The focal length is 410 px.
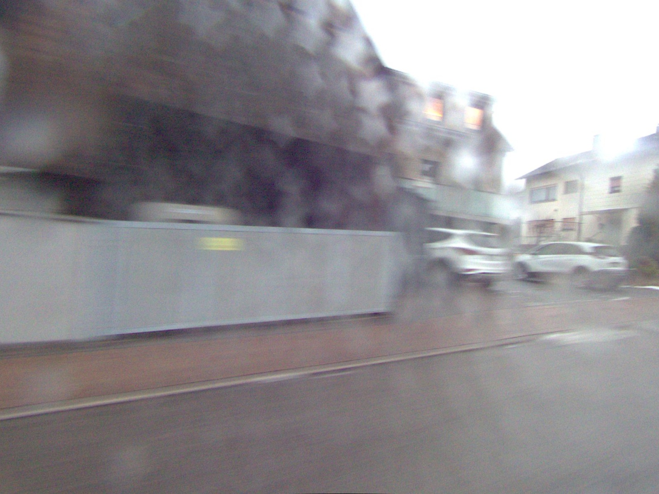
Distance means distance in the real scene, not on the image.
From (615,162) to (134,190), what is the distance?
2839cm

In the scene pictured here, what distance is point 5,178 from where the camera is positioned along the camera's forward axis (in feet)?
18.2

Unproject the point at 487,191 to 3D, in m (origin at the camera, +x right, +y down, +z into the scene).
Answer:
(7.77, -2.64, 19.60)

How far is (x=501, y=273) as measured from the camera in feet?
36.9

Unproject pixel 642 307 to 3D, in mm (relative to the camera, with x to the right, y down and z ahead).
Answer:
(7792, 1440, 9756)

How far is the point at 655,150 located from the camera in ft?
76.2

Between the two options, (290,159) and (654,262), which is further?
(654,262)

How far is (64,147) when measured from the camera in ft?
19.3

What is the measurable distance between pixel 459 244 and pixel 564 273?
5833 mm

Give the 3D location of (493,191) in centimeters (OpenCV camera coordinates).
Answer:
(807, -265, 1965)

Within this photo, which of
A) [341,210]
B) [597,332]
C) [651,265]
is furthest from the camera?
[651,265]

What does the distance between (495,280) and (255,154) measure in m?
7.35

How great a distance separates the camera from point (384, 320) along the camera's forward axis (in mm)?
7780

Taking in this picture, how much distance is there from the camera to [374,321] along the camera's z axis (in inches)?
316

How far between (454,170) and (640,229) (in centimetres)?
795

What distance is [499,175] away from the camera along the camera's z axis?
65.1 feet

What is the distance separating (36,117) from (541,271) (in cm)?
1527

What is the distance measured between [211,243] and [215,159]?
573 centimetres

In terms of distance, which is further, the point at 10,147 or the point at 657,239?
the point at 657,239

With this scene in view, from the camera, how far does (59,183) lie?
9.74 meters

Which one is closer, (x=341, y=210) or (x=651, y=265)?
(x=341, y=210)

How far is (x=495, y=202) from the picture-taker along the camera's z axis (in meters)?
17.8

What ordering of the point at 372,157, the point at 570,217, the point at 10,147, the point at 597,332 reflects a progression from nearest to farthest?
the point at 10,147
the point at 597,332
the point at 372,157
the point at 570,217
